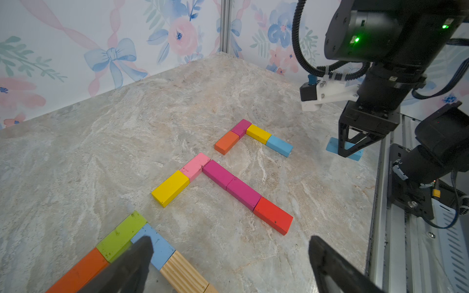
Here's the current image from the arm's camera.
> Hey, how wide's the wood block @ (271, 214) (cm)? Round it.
~3 centimetres
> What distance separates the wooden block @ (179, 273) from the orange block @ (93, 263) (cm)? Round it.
~11 centimetres
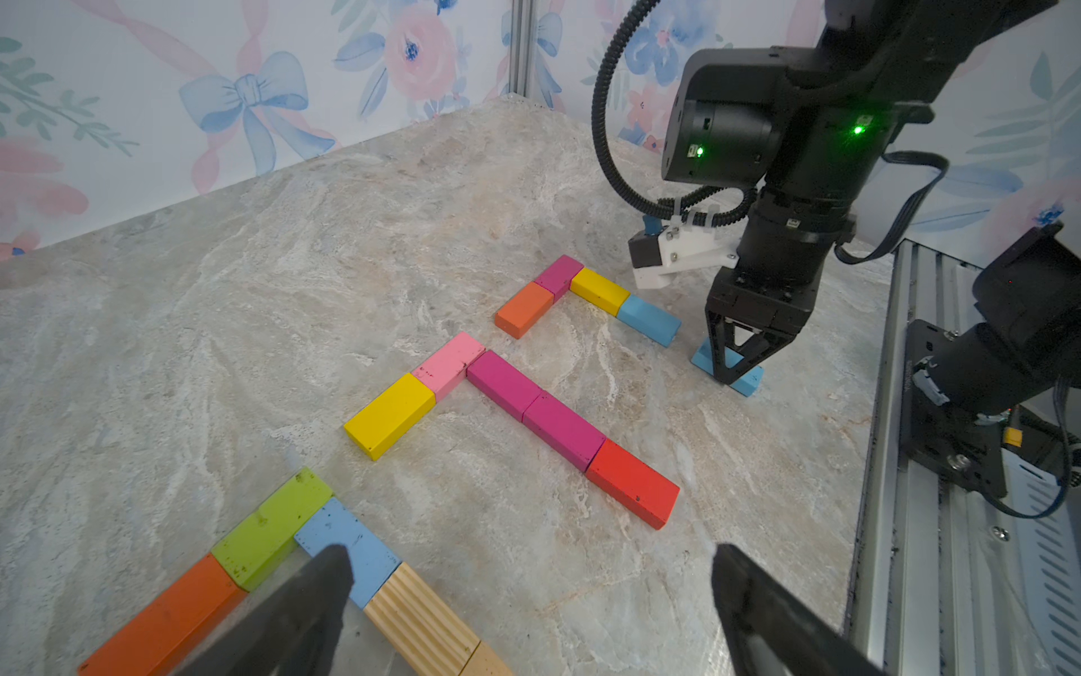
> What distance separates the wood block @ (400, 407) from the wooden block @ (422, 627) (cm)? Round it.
~13 centimetres
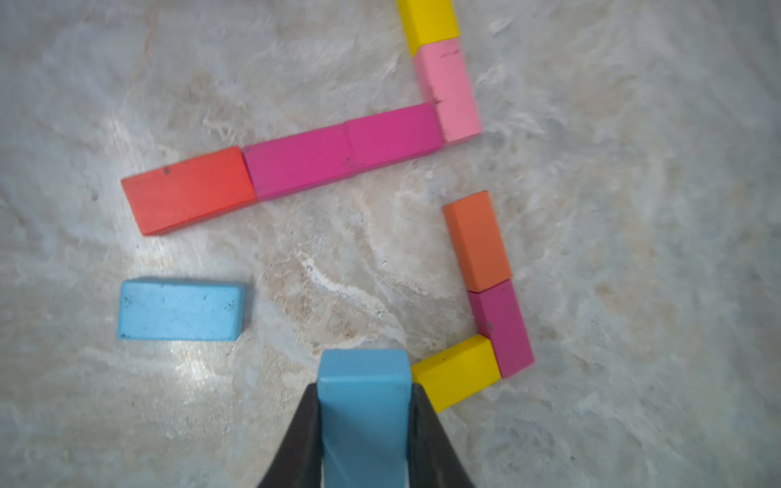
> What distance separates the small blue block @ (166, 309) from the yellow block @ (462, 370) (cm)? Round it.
~18 centimetres
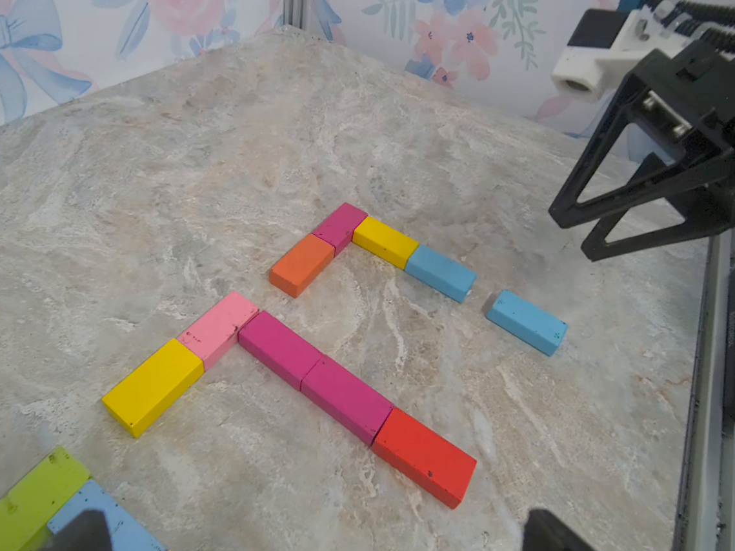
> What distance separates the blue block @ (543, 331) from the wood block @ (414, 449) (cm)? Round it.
~16 centimetres
